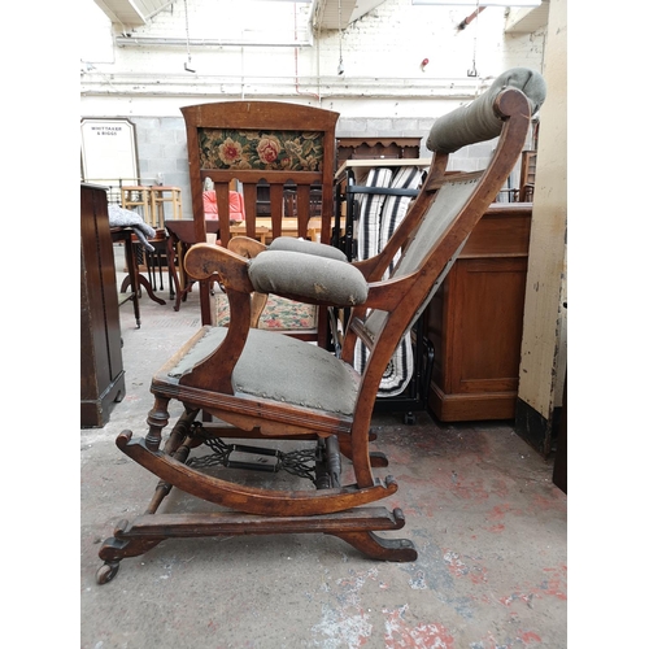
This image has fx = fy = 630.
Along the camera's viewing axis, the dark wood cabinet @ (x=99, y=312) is 2.10 meters out.
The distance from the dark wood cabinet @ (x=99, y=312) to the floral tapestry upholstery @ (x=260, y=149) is 0.77 meters.
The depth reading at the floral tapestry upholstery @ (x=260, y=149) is 1.86 meters.
